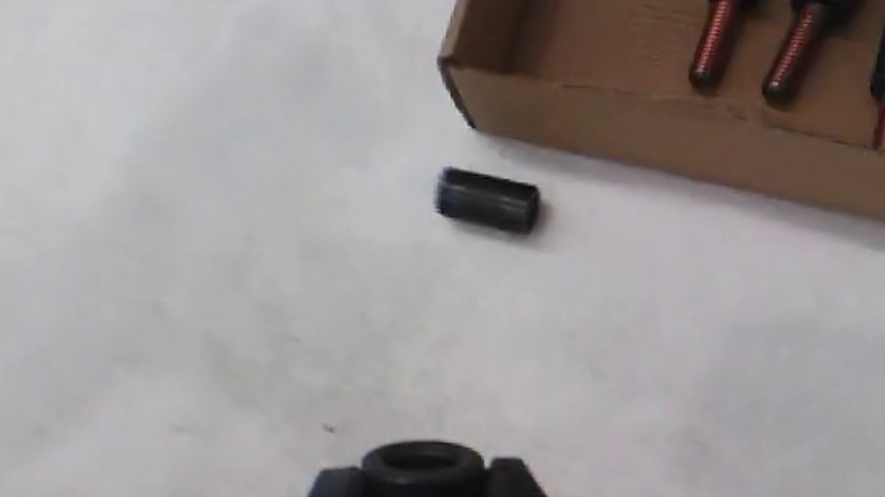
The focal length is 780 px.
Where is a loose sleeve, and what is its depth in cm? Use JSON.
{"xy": [488, 200], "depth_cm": 27.9}
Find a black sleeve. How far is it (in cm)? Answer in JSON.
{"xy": [424, 472], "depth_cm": 10.3}
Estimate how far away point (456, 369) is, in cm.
27.8
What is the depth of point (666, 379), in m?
0.258
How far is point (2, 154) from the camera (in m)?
0.358
